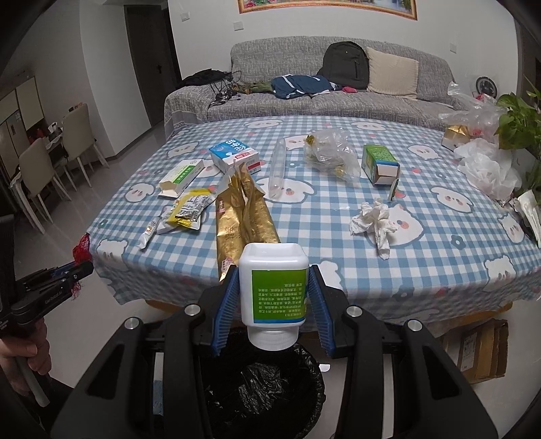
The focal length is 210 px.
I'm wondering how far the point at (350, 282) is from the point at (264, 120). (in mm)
590 millimetres.
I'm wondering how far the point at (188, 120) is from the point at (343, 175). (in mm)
1149 millimetres.
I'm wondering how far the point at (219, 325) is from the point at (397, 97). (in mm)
1631 millimetres.
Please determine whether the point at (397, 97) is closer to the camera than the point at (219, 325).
No.
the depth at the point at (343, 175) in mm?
339 millimetres.
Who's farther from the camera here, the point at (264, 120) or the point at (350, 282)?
The point at (264, 120).
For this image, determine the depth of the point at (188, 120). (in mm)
1110 millimetres.
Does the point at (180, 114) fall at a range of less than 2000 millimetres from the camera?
Yes.
